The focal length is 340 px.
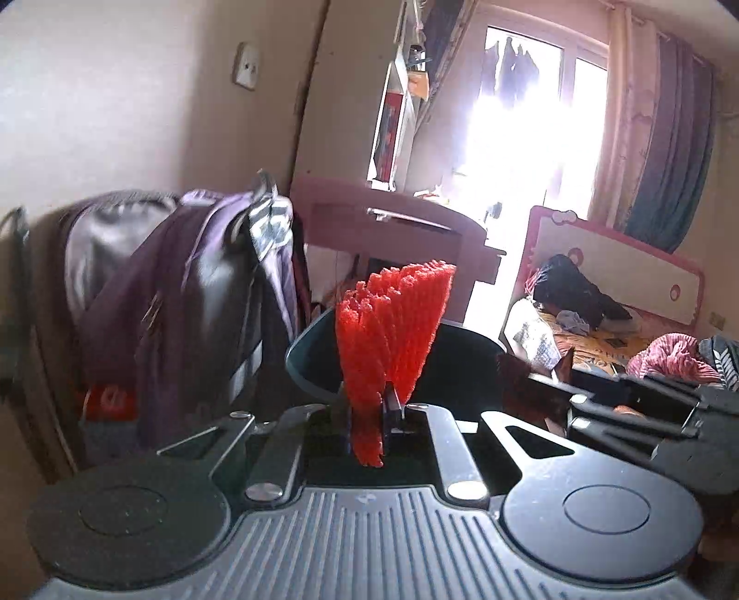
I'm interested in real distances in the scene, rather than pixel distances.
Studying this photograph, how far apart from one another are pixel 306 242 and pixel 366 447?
823 millimetres

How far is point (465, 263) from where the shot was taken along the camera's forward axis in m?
0.809

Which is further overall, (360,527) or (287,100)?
(287,100)

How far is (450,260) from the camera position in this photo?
2.705 ft

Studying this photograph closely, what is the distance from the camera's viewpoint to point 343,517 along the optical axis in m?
0.053

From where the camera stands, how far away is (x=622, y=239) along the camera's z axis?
171.9 cm

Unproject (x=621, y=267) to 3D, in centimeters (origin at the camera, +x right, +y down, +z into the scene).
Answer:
(163.1, -25.6, 174.5)

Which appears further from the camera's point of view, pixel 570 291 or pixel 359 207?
pixel 570 291

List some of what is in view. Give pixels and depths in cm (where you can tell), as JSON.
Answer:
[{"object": "white shelf", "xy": [393, 124], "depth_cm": 91.6}, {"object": "red foam net sleeve", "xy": [393, 332]}, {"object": "pink desk", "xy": [407, 221], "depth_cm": 85.1}, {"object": "bright window", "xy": [531, 138]}, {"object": "dark green trash bin", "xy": [314, 364], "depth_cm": 38.9}, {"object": "bed", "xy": [624, 332], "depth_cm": 155.7}]

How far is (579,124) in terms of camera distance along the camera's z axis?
170.4 cm

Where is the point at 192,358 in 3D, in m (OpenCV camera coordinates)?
(-0.150, 0.044, 0.273)

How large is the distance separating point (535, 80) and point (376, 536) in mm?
2524

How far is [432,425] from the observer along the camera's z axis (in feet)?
0.277

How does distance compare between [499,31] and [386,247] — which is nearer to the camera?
[386,247]

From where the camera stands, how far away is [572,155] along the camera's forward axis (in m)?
1.791

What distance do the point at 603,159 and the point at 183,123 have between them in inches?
88.43

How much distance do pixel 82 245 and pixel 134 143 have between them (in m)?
0.162

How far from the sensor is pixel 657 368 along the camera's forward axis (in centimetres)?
86.3
